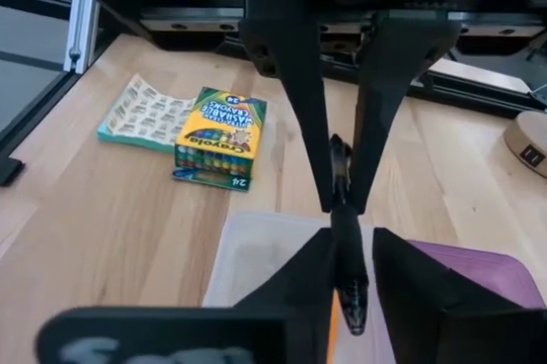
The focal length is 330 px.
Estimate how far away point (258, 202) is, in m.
0.307
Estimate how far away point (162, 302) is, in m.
0.228
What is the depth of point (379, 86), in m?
0.129
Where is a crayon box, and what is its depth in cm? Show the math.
Pixel: (219, 137)
Endpoints: (180, 130), (257, 147)
Apparent span = sqrt((257 - 180)^2 + (147 - 130)^2) = 79 px
Actual span ≈ 7.2 cm
Distance from the camera = focal length * actual span / apparent span = 330 * 7.2 / 79 = 30.1 cm
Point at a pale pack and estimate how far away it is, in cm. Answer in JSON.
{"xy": [137, 111], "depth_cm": 32.8}
